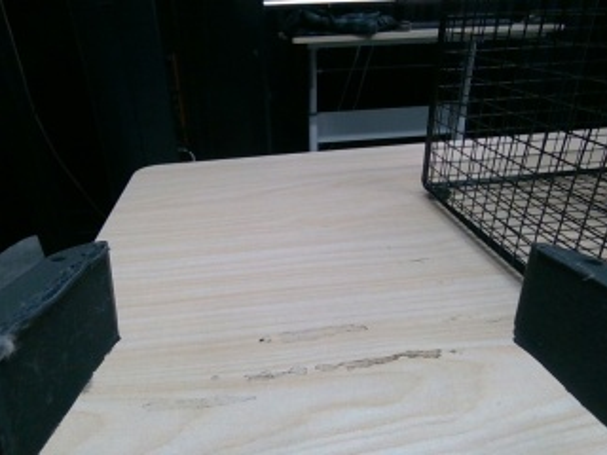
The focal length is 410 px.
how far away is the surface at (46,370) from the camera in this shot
6.2 centimeters
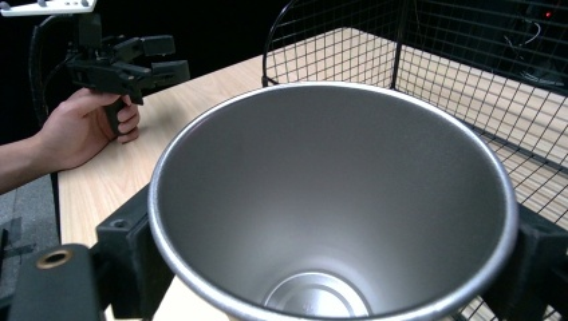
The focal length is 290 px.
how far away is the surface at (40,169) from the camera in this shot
35.2 centimeters
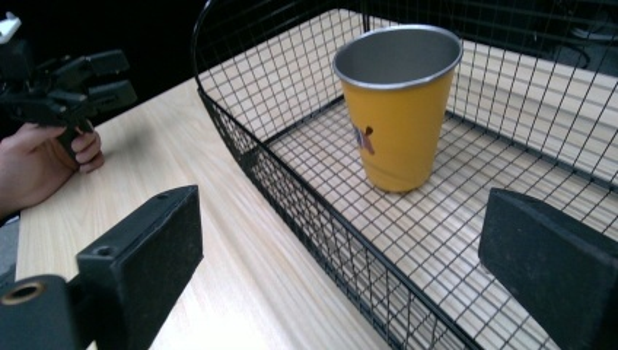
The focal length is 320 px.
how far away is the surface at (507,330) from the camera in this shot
19.1 centimeters
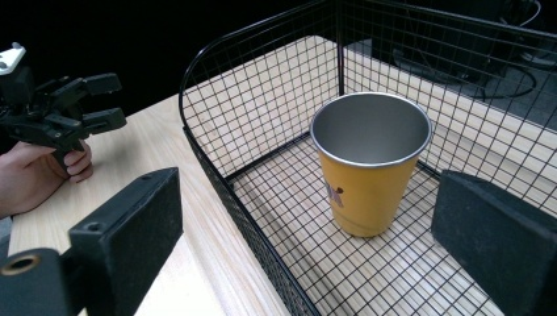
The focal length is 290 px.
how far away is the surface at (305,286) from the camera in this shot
25.1 centimeters
